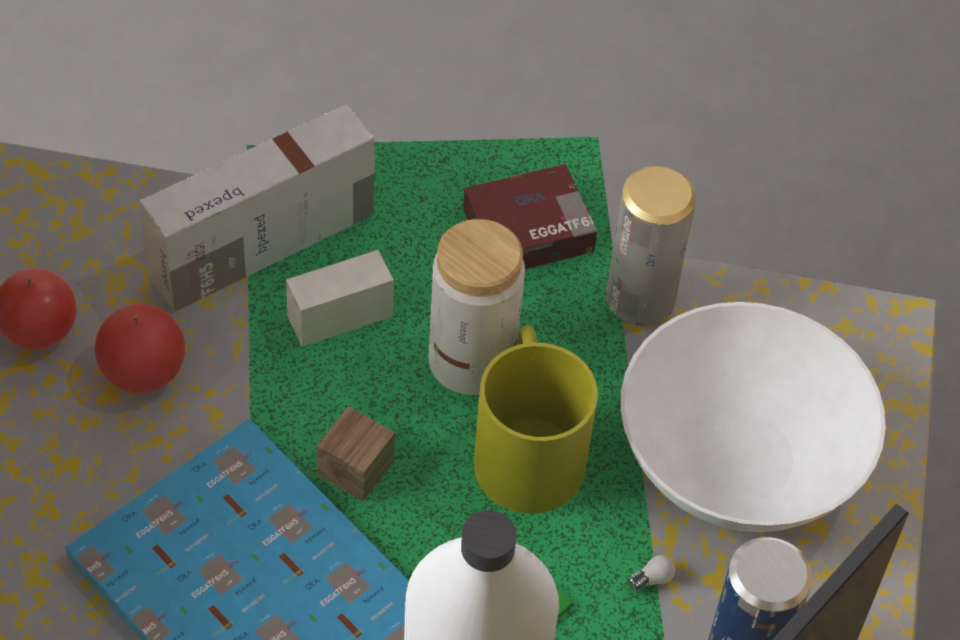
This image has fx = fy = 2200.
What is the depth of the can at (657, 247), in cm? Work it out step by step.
Real size: about 5.2 cm
Edges: (614, 240), (685, 252)
Apparent size = sqrt((685 - 614)^2 + (252 - 240)^2) = 72 px
Distance from the camera = focal length * real size / apparent size = 2200 * 5.2 / 72 = 158.9 cm
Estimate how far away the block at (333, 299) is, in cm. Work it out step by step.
Real size: about 8.2 cm
Edges: (288, 315), (393, 280)
Apparent size = sqrt((393 - 288)^2 + (315 - 280)^2) = 111 px
Distance from the camera = focal length * real size / apparent size = 2200 * 8.2 / 111 = 162.5 cm
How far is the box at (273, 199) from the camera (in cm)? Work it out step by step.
Real size: about 18.8 cm
Edges: (147, 261), (374, 150)
Apparent size = sqrt((374 - 147)^2 + (261 - 150)^2) = 253 px
Distance from the camera = focal length * real size / apparent size = 2200 * 18.8 / 253 = 163.5 cm
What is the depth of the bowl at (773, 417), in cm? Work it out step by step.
Real size: about 18.5 cm
Edges: (622, 417), (884, 417)
Apparent size = 884 - 622 = 262 px
Distance from the camera = focal length * real size / apparent size = 2200 * 18.5 / 262 = 155.3 cm
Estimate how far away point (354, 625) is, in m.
1.491
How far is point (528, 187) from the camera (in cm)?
170.4
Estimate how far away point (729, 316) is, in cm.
160.6
